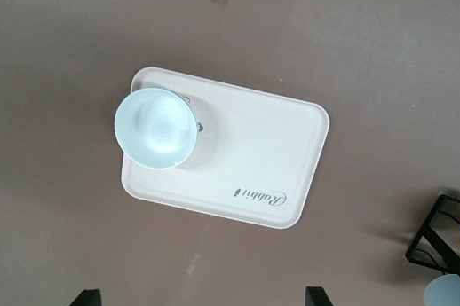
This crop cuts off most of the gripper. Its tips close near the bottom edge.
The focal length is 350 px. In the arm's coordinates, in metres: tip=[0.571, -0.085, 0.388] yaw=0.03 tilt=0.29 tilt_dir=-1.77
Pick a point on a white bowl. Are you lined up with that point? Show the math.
White bowl: at (156, 131)
Spot straight below the gripper: (237, 110)
Error right in the image: about -0.124 m
Error up in the image: about -0.027 m
Image right, in the arm's axes = (cos(yaw), sin(yaw)) = (cos(0.03), sin(0.03)) = (1.000, 0.030)
Image up, in the arm's axes = (-sin(yaw), cos(yaw)) = (-0.030, 1.000)
Move = error right * image right + error up * image up = -0.124 * (1.000, 0.030) + (-0.027) * (-0.030, 1.000) = (-0.123, -0.031) m
Goal = tip + move = (0.571, -0.085) + (-0.123, -0.031) = (0.448, -0.116) m
Length of the move = sqrt((-0.123)^2 + (-0.031)^2) = 0.127 m
Lined up (within 0.02 m)? 0.127 >= 0.02, so no
